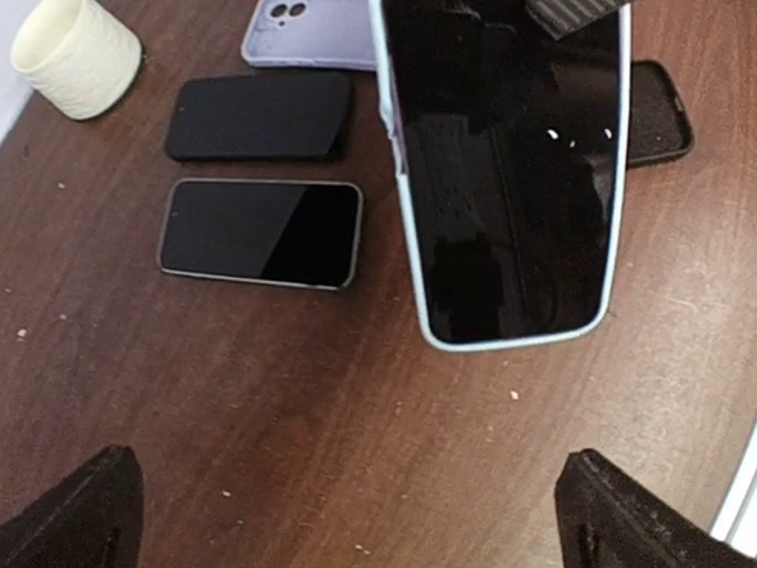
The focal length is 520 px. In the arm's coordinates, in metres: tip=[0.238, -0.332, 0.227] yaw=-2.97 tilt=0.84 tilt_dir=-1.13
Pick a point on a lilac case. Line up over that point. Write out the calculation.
Lilac case: pixel (309, 29)
Going straight down, the gripper lands at: (451, 436)
Offset right in the image: about -0.090 m
Offset up in the image: about 0.303 m
Image right, in the arm's axes = (cos(yaw), sin(yaw)) = (cos(-2.97), sin(-2.97)) = (-0.985, -0.171)
Image up, in the arm's axes = (-sin(yaw), cos(yaw)) = (0.171, -0.985)
Move = offset right * image right + offset up * image up = -0.090 * (-0.985, -0.171) + 0.303 * (0.171, -0.985) = (0.140, -0.283) m
Target = tip + move = (0.238, -0.332) + (0.140, -0.283) = (0.378, -0.615) m
Distance to move = sqrt(0.140^2 + (-0.283)^2) = 0.316 m
Lined up before the move (within 0.02 m)? 0.316 >= 0.02, so no
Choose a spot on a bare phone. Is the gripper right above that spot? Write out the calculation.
Bare phone: pixel (261, 235)
Going straight down, the gripper lands at: (451, 436)
Offset right in the image: about -0.120 m
Offset up in the image: about 0.132 m
Image right, in the arm's axes = (cos(yaw), sin(yaw)) = (cos(-2.97), sin(-2.97)) = (-0.985, -0.171)
Image up, in the arm's axes = (-sin(yaw), cos(yaw)) = (0.171, -0.985)
Move = offset right * image right + offset up * image up = -0.120 * (-0.985, -0.171) + 0.132 * (0.171, -0.985) = (0.141, -0.110) m
Target = tip + move = (0.238, -0.332) + (0.141, -0.110) = (0.379, -0.442) m
Distance to move = sqrt(0.141^2 + (-0.110)^2) = 0.179 m
Lined up (within 0.02 m)? 0.179 >= 0.02, so no
